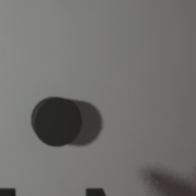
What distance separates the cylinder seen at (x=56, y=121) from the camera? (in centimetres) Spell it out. twenty-two centimetres
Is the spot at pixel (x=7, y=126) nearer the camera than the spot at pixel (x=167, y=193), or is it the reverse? the spot at pixel (x=7, y=126)
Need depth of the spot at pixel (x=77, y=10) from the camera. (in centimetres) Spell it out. twenty-five centimetres
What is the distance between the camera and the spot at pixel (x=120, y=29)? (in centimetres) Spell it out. twenty-seven centimetres
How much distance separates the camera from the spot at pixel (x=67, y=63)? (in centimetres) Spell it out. twenty-five centimetres
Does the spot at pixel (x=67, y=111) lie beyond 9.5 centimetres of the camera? yes
